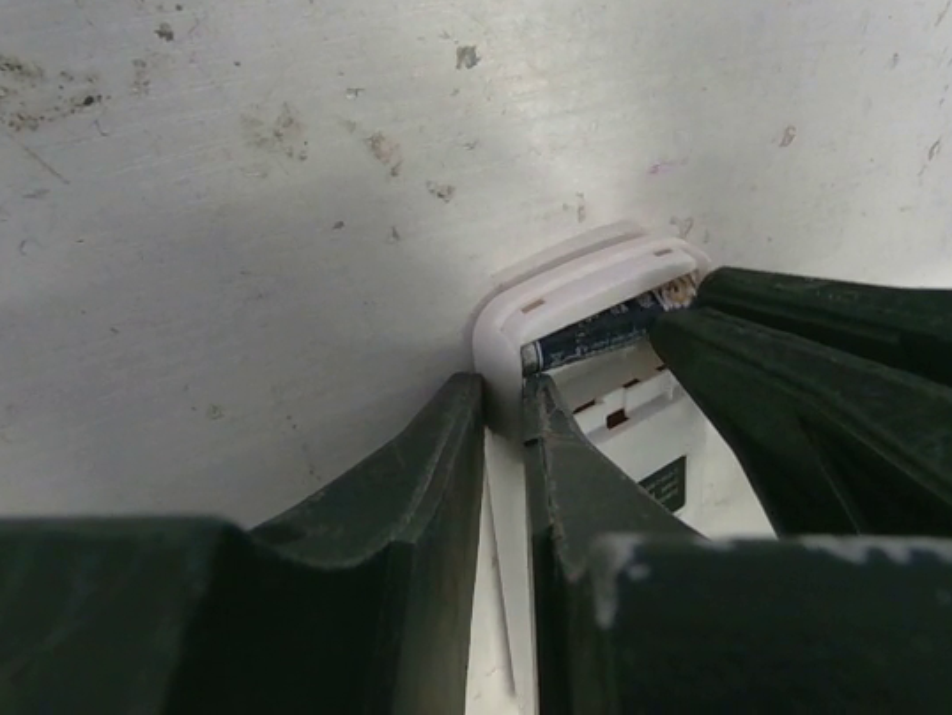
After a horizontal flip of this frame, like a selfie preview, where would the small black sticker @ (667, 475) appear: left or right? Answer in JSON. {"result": "left"}
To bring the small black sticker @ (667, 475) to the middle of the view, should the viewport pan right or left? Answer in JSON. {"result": "right"}
